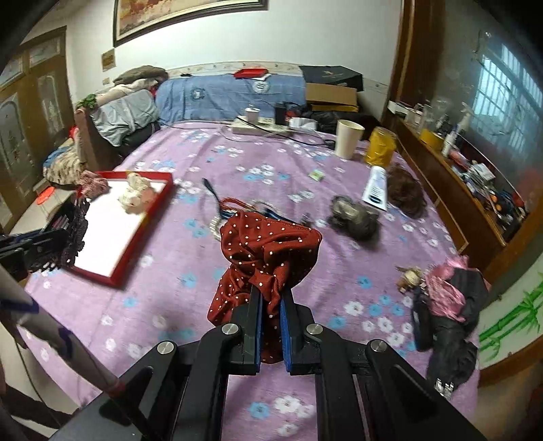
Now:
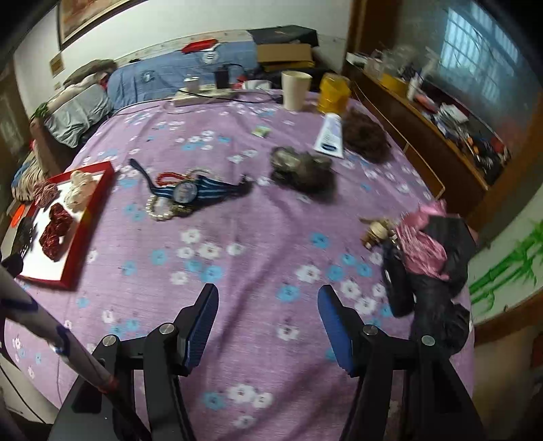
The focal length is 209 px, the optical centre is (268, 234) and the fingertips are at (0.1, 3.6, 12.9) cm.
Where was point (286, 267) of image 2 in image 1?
[337, 301]
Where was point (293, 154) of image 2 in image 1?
[351, 204]
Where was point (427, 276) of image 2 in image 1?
[447, 318]
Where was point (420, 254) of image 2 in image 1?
[444, 299]
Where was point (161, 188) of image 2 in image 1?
[226, 211]
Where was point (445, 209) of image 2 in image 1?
[467, 263]
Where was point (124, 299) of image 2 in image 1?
[180, 308]
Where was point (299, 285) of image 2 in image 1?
[346, 317]
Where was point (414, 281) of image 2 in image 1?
[436, 322]
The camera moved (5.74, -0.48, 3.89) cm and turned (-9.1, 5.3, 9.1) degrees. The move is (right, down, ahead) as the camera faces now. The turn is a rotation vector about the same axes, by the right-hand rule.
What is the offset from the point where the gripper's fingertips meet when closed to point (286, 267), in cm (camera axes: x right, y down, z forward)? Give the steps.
Same point in image 1: (337, 301)
Lens distortion: too large to triangulate
Depth by eye ≈ 24.4 cm
Right of the camera ≈ 2.2 cm
Down from the camera ≈ 4.0 cm
From the fingertips = (right, down, depth) - fingertips = (2.2, 4.0, 24.4) - (0.1, 3.6, 12.9) = (2.1, 0.4, 11.5) cm
Would closing now pinch that exact spot? no
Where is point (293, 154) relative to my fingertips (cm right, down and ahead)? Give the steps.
Same point in image 1: (351, 204)
Lens distortion: too large to triangulate
Depth by eye ≈ 26.5 cm
Right of the camera ≈ 3.3 cm
Down from the camera ≈ -10.8 cm
From the fingertips = (right, down, depth) - fingertips = (3.3, -10.8, 26.5) - (0.1, 3.6, 12.9) = (3.2, -14.4, 13.6) cm
Would closing now pinch that exact spot? no
